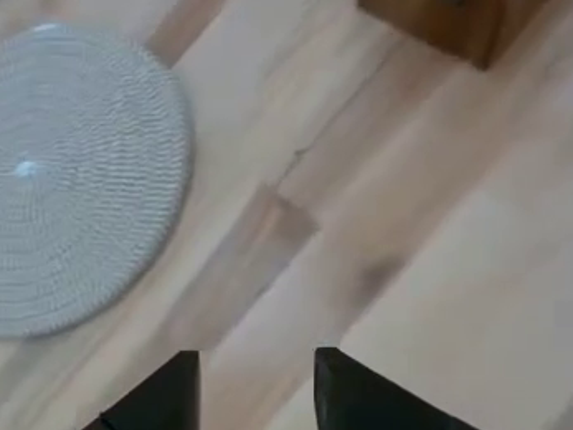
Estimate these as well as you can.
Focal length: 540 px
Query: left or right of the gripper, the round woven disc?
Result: left
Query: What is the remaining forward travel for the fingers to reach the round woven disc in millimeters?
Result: 228
